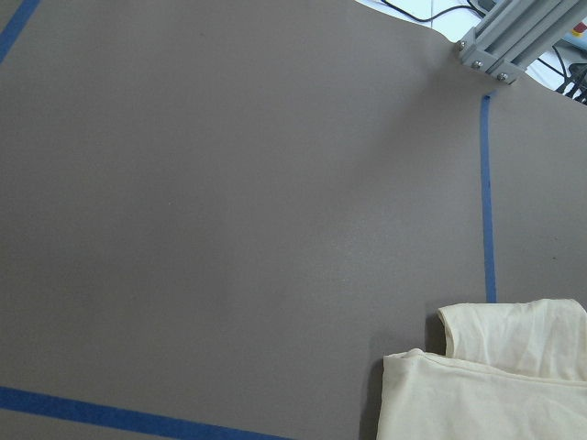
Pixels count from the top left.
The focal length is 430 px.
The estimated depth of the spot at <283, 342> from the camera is 10.8 inches.
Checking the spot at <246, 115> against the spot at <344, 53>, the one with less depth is the spot at <246, 115>.
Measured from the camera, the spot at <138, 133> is 11.5 inches away.
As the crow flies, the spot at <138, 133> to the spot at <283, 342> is 6.8 inches.
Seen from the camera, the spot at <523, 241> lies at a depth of 14.9 inches.
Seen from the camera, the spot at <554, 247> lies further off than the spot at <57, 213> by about 5.2 inches.
